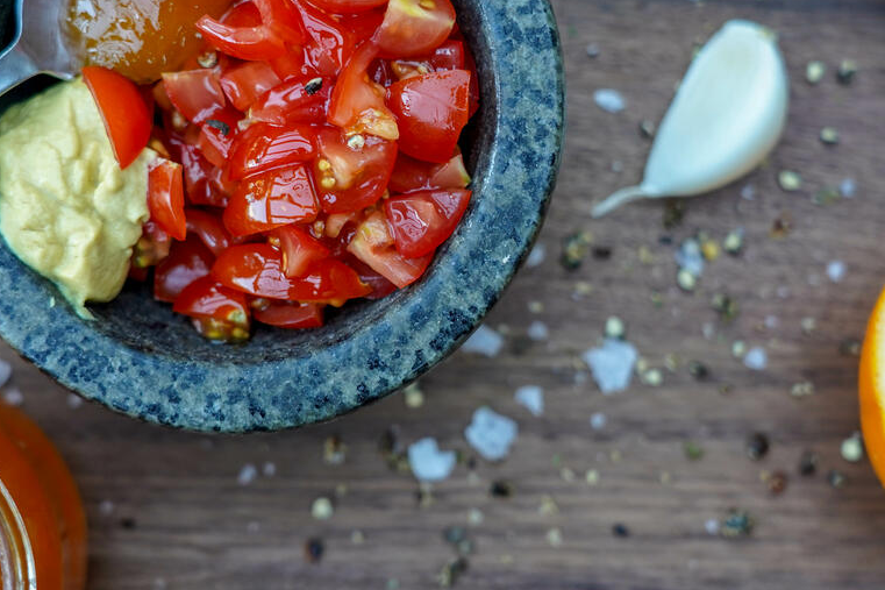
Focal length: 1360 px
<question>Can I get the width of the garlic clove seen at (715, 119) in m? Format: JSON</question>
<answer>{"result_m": 0.023}</answer>
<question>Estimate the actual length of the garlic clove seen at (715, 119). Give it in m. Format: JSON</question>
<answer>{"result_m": 0.054}</answer>
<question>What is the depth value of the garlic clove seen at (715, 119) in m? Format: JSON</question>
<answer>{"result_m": 0.286}</answer>
